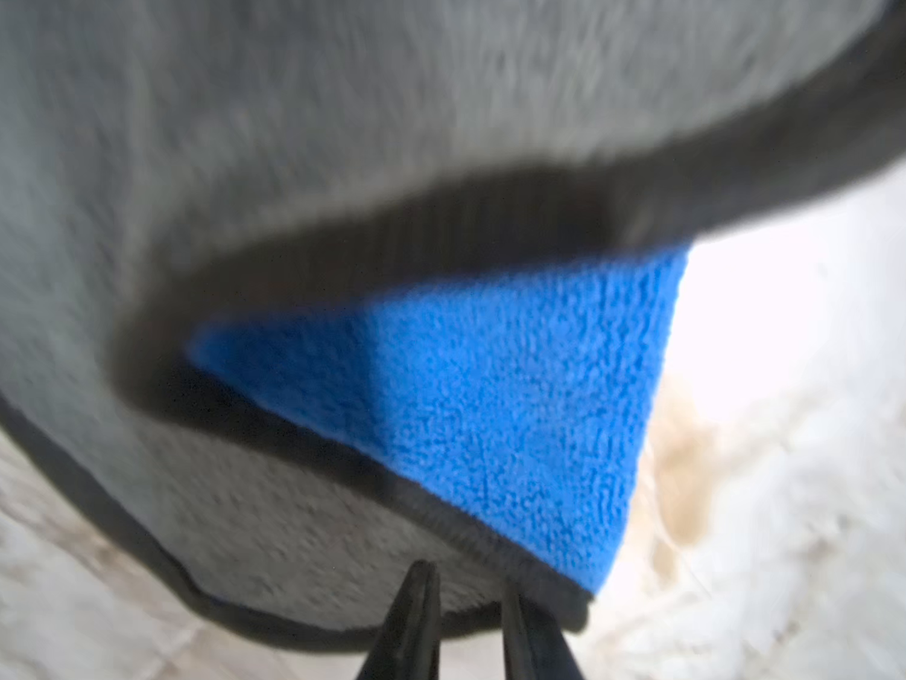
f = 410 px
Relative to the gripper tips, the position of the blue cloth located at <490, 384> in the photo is higher.
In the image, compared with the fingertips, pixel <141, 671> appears lower.
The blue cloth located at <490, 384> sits 0.05 metres from the gripper's fingertips.
